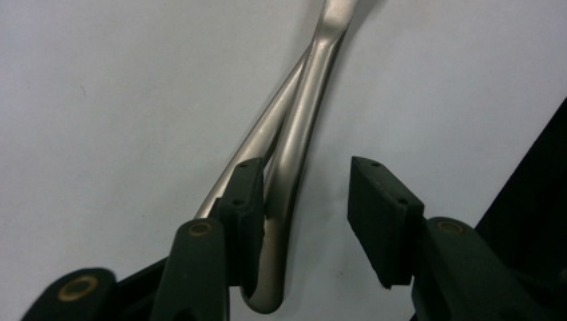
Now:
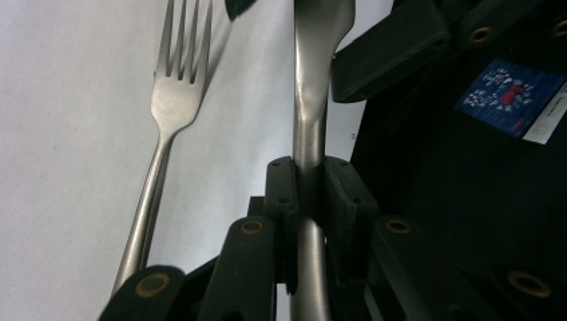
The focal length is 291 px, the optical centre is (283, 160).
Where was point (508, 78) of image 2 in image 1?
out of view
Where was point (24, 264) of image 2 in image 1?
[174, 70]
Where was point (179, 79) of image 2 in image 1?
out of view
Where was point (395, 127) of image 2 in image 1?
out of view
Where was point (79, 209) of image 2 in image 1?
[244, 29]
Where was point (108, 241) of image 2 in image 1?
[262, 76]
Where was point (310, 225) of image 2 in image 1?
moved
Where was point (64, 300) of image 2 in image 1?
[197, 124]
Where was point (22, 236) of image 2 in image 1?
[181, 39]
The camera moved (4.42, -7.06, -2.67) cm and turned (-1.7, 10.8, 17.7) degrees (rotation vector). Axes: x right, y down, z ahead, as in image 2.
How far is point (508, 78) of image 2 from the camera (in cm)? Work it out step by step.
In image 1: out of view, so can't triangulate
Estimated depth ≈ 19.1 cm
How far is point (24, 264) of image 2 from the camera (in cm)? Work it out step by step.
In image 1: (174, 70)
Lens distortion: small
With the camera's turn undone = (174, 70) rotated by (1.7, -10.8, -17.7) degrees = (78, 101)
Shift in y = 101 - 264 = -163 px
Pixels from centre = 101 - 160 = -59 px
Depth = (focal length × move down - pixels from centre × move ahead) / shift = (291 × (-7.06) - (-59) × (-2.67)) / (-163) = (-2054.46 - 157.53) / (-163) = -2211.99 / (-163) = 13.6 cm
